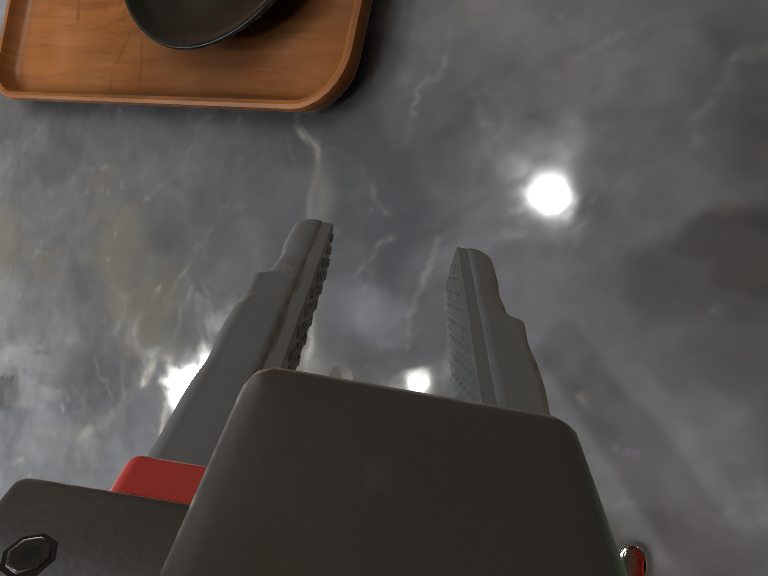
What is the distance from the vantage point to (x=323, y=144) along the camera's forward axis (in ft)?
0.92

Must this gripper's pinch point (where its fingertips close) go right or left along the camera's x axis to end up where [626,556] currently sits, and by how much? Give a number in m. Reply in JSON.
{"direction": "right", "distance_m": 0.084}

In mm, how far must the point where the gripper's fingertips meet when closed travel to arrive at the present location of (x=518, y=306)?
79

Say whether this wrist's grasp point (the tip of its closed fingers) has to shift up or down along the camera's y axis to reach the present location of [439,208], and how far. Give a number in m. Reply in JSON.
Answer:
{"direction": "up", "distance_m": 0.027}

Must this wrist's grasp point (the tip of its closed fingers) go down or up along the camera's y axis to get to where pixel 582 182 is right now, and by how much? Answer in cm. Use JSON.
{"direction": "up", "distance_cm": 3.3}

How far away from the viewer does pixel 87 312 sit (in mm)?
359

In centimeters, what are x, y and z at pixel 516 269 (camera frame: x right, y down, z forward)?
(5.4, -0.8, 22.6)

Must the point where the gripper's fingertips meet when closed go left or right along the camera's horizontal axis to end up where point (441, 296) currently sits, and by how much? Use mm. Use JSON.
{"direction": "right", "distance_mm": 23}

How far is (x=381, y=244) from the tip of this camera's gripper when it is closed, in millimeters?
90

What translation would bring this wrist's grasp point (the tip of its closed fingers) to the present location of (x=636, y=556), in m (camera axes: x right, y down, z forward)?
(0.087, 0.103, 0.026)

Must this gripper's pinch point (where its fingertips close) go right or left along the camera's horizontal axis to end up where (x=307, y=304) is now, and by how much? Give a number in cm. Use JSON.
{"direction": "left", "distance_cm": 2.0}

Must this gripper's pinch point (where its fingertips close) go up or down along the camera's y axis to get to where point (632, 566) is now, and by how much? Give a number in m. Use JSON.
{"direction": "down", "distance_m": 0.107}

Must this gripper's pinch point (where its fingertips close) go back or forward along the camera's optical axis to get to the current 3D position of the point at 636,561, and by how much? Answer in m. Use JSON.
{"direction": "forward", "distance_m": 0.026}

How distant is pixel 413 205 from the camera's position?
0.25m

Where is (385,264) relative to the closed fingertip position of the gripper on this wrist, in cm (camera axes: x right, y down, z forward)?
(-0.1, -0.2, 8.7)

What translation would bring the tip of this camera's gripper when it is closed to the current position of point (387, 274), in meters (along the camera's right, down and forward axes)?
(0.000, 0.002, 0.086)

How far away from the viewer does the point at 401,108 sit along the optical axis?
0.849 feet
